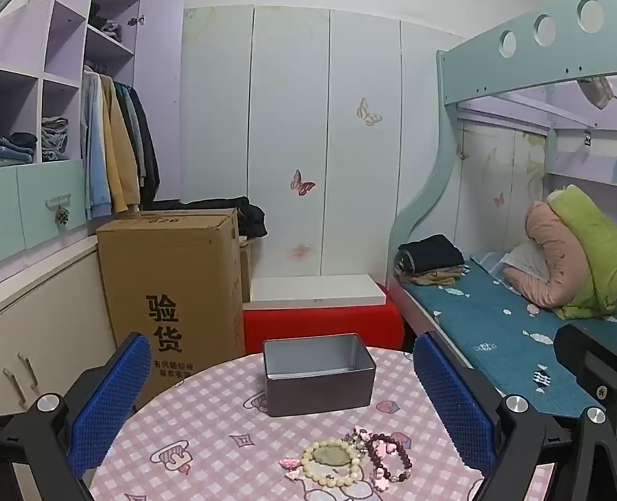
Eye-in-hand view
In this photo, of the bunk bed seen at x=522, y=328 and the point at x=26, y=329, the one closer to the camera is the point at x=26, y=329.
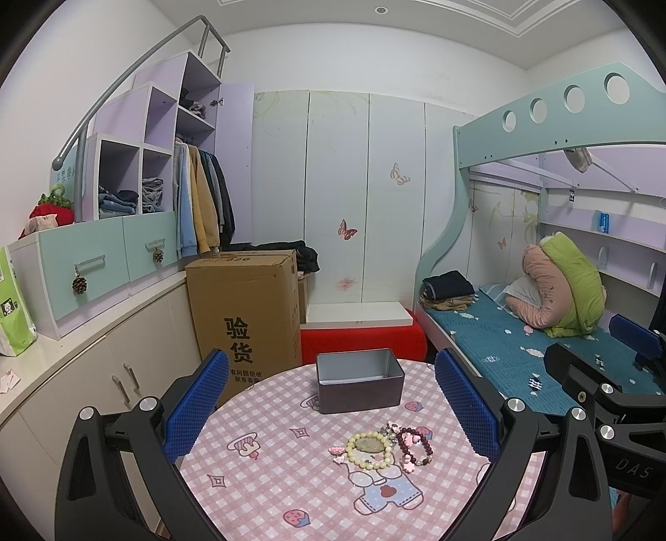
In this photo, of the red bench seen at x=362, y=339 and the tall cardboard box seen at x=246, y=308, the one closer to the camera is the tall cardboard box.
